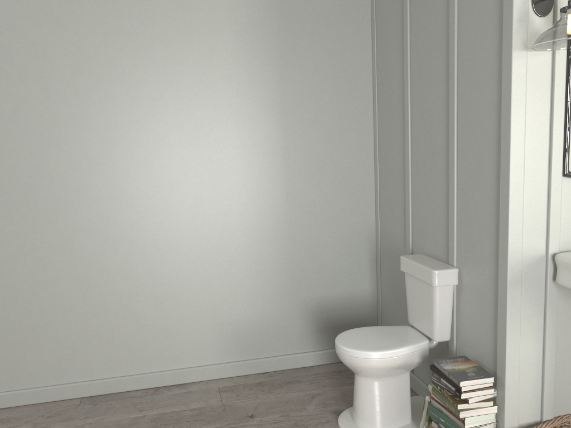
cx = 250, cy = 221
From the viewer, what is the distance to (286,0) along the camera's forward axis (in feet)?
8.91

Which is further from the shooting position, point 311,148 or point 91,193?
point 311,148

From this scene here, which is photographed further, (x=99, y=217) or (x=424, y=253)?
(x=99, y=217)

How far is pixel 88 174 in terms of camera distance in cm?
266

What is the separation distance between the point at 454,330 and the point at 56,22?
2.46 meters

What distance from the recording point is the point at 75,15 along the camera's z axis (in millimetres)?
2542

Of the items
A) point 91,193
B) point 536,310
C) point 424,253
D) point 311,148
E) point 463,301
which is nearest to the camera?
point 536,310

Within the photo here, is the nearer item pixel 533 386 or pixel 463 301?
pixel 533 386

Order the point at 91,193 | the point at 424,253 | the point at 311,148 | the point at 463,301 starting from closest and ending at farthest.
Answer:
the point at 463,301 → the point at 424,253 → the point at 91,193 → the point at 311,148

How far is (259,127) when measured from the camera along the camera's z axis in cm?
279

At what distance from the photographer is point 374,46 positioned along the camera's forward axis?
9.19 feet

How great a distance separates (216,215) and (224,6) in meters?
1.14

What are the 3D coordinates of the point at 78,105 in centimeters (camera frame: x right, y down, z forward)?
(-91, -61, 260)

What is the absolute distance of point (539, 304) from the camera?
1.90m

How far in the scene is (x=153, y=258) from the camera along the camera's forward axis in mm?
2788

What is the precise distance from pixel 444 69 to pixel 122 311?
2067mm

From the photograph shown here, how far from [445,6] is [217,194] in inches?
57.2

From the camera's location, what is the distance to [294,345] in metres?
3.01

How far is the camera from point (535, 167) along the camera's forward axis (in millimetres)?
1815

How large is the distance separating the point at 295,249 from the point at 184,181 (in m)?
0.76

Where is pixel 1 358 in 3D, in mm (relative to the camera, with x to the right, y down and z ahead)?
(-1377, 752, 2717)

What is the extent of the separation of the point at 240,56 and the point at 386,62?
80 centimetres

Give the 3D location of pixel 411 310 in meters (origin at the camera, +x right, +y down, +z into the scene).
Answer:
(0.79, 0.43, 2.42)
